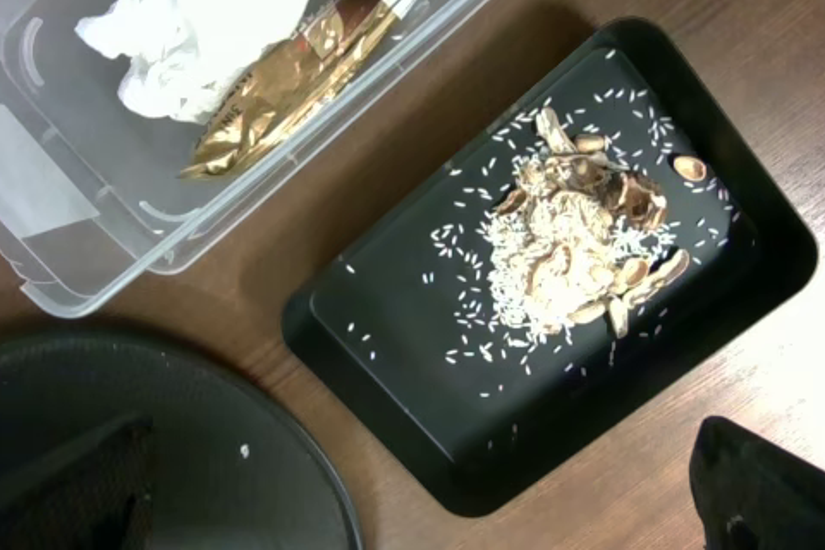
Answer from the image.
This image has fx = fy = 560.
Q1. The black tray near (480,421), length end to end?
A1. 28.2 cm

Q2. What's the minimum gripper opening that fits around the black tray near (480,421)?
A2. 19.1 cm

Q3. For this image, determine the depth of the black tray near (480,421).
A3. 38.2 cm

